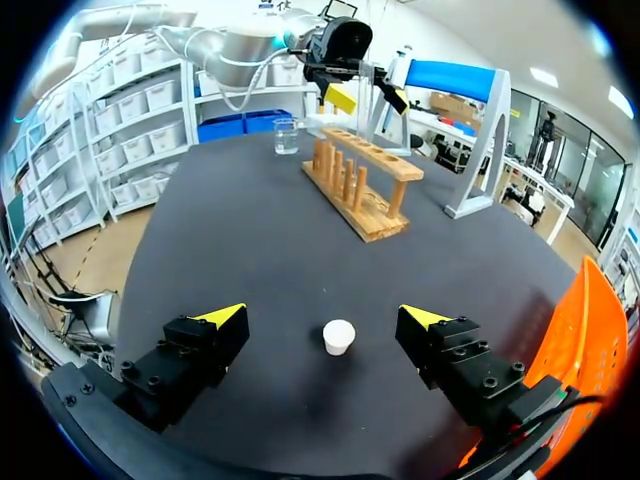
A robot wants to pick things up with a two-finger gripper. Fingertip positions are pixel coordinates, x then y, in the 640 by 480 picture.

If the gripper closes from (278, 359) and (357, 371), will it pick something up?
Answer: No

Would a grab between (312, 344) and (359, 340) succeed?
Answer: Yes

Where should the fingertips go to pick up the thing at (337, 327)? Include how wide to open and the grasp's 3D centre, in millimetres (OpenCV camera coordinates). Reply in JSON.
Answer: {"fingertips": [[308, 336], [364, 348]], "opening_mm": 44, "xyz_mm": [9, 82, 143]}

